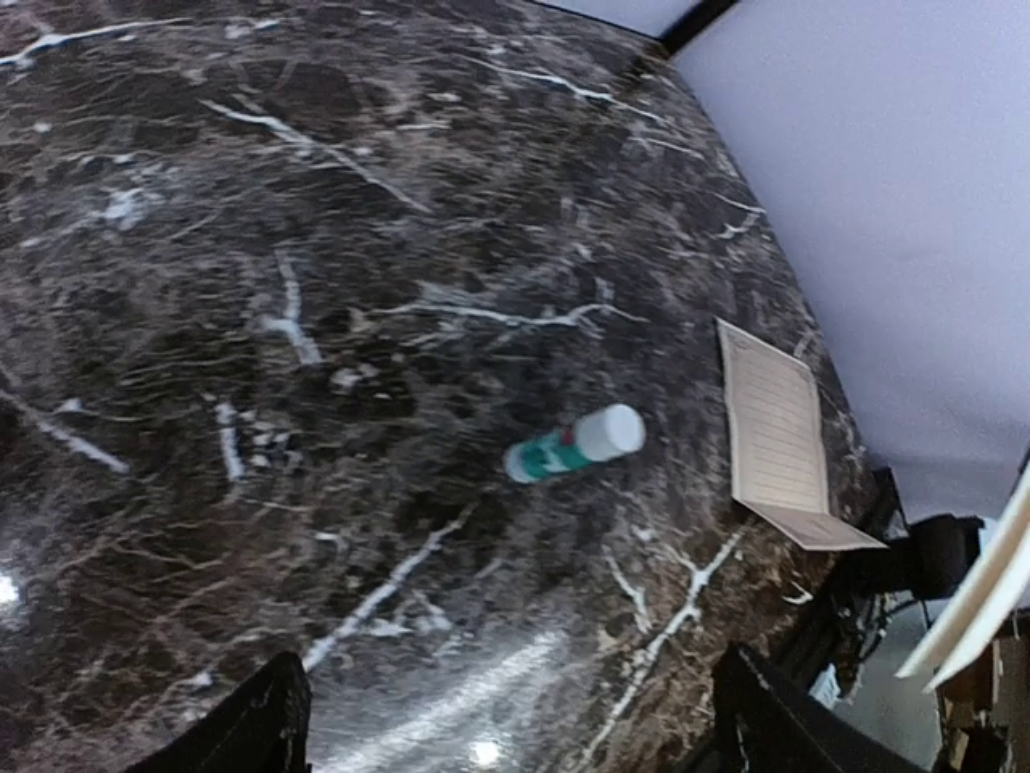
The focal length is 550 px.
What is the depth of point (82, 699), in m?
0.167
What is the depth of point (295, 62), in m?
0.327
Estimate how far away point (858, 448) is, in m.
0.615
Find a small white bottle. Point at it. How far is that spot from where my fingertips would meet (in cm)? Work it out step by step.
Where the fingertips would meet: pixel (514, 681), depth ~ 9.2 cm
Small white bottle: pixel (609, 434), depth ~ 25.4 cm
Ahead = object depth - fingertip depth = 25.4 - 9.2 = 16.2 cm
Right of the fingertips ~ 4.8 cm
Down from the fingertips ~ -3.3 cm
Total distance = sqrt(ahead**2 + right**2 + down**2) = sqrt(16.2**2 + 4.8**2 + (-3.3)**2) = 17.2 cm
